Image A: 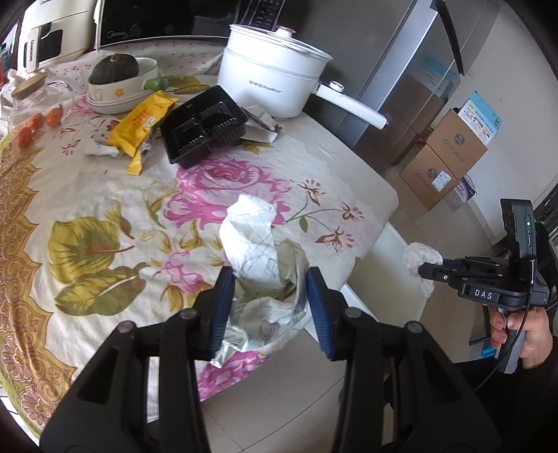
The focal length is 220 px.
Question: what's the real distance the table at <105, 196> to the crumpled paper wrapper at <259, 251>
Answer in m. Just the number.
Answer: 0.22

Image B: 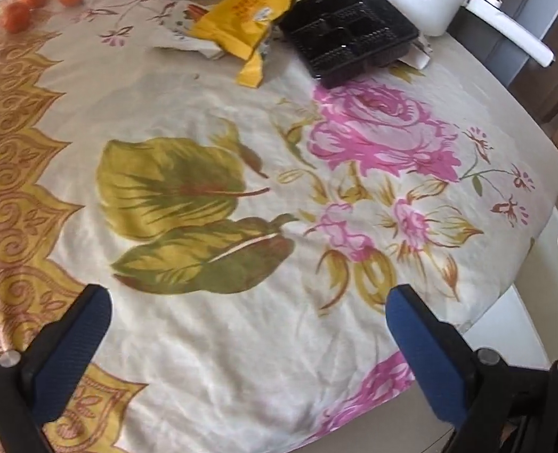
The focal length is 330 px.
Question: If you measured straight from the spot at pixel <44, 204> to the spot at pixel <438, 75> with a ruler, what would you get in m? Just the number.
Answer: 0.45

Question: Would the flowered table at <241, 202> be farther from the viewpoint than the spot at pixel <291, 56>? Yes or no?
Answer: No

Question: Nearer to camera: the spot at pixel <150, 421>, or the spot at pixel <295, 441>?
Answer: spot at pixel <150, 421>

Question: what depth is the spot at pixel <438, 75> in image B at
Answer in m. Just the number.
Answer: 0.36

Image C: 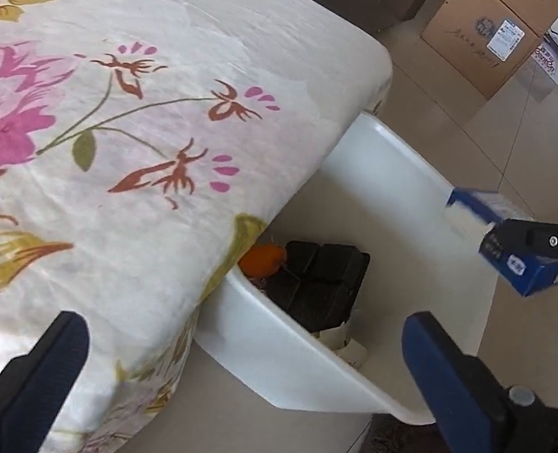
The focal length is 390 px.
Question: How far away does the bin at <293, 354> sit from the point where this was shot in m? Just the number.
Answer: 0.26

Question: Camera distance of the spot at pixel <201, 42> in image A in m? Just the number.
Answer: 0.40

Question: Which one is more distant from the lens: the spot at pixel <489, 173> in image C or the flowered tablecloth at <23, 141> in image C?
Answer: spot at pixel <489, 173> in image C

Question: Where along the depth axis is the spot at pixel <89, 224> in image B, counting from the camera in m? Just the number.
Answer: 0.19

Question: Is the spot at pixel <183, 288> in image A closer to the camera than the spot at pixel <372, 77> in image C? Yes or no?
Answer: Yes

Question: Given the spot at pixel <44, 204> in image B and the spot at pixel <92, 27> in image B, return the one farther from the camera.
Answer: spot at pixel <92, 27> in image B

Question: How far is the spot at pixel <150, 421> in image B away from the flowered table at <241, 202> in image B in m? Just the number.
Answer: 0.15

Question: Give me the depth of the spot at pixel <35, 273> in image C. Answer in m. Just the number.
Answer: 0.14

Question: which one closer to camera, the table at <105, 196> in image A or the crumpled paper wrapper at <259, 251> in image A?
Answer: crumpled paper wrapper

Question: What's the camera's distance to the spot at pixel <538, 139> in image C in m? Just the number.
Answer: 1.19

